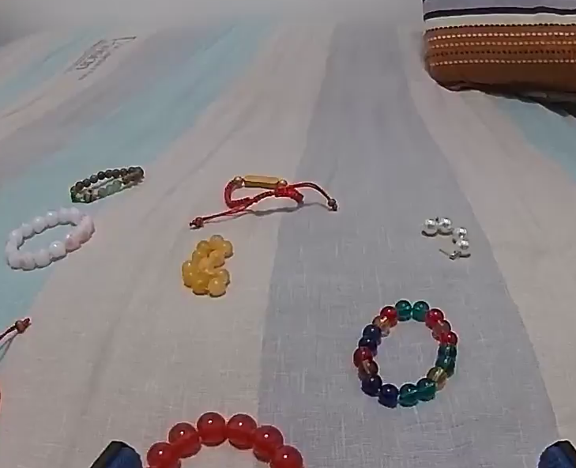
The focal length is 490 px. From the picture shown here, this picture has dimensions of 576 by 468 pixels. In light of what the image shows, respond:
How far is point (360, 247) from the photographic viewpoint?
1.069ft

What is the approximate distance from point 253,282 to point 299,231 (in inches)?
2.59

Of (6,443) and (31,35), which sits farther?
(31,35)

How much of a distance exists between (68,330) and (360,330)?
0.168 meters

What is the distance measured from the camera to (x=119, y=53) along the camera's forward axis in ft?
3.231

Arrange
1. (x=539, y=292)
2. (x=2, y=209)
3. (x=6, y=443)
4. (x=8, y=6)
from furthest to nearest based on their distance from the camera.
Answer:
(x=8, y=6), (x=2, y=209), (x=539, y=292), (x=6, y=443)

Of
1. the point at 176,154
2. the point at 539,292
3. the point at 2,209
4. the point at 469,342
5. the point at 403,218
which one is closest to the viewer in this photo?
the point at 469,342

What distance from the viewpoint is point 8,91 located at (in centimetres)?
86.0

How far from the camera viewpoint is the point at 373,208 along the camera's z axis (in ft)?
1.238

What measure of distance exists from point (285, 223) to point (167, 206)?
0.100 m

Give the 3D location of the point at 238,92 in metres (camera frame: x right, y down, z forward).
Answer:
(-0.076, -0.211, 0.701)

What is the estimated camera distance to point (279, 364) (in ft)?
0.774

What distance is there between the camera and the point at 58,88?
0.839 m

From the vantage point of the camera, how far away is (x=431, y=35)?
2.639 feet

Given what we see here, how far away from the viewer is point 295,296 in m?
0.281

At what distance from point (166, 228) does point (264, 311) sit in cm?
12.3

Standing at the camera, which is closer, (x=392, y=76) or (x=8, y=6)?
(x=392, y=76)

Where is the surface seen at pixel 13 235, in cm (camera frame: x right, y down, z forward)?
(-22.0, -0.7, 34.4)

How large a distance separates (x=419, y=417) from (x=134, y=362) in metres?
0.146

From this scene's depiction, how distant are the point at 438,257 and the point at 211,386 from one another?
178mm

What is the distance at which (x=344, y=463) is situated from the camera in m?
0.185

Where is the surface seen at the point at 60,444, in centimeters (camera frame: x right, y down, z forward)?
(-10.9, 9.2, 19.3)

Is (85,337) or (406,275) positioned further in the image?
(406,275)
